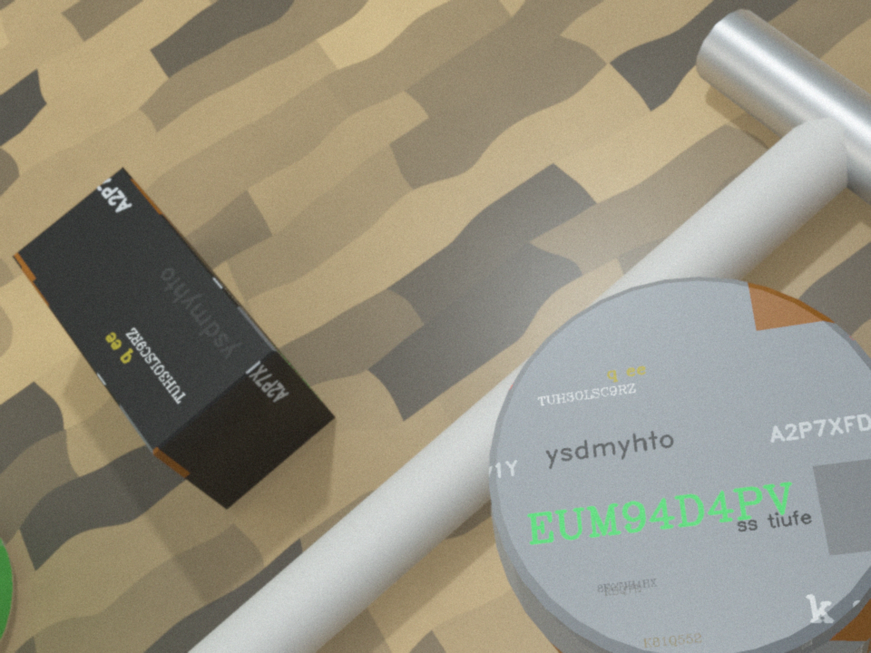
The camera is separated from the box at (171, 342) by 37.8 cm.
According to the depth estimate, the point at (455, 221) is 43.7 cm from the camera.
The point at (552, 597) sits 23.6 cm from the camera.
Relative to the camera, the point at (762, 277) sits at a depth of 39.7 cm.
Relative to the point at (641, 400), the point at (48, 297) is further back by 14.9 cm.
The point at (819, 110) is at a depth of 38.9 cm.
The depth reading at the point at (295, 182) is 46.3 cm.
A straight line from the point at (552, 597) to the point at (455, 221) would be 22.0 cm long.
